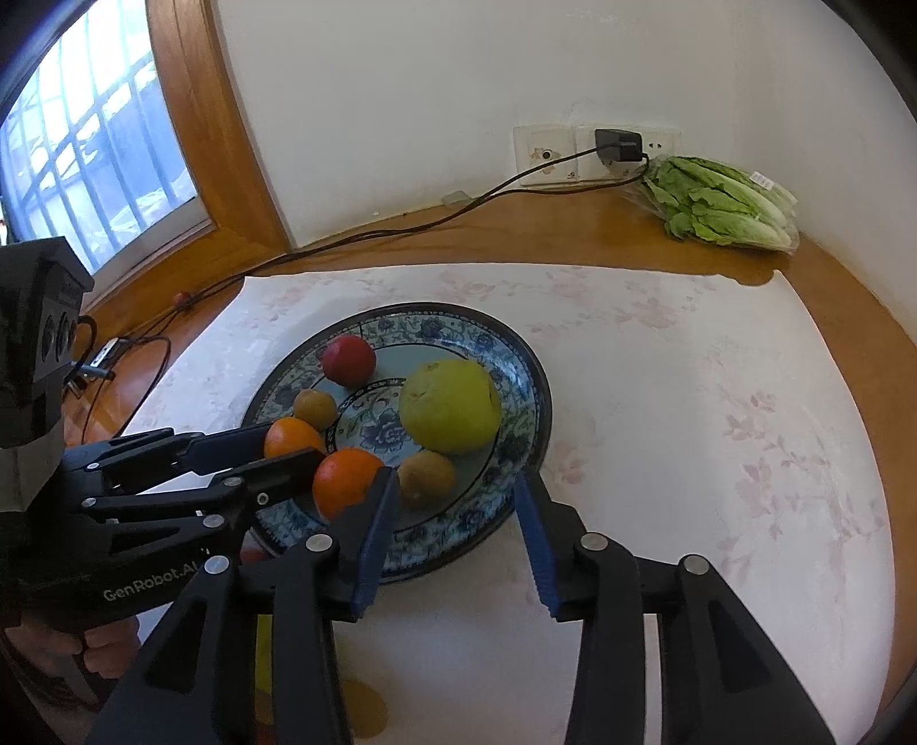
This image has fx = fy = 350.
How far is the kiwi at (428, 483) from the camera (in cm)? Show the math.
Physical size ≈ 2.5 cm
Endpoints: (423, 450), (432, 506)
Apparent size = √((432 − 423)² + (506 − 450)²) = 57 px
Distance = focal length × physical size / apparent size = 350 × 2.5 / 57 = 15.4 cm
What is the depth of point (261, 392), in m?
0.201
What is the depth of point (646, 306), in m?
0.223
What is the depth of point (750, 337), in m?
0.182
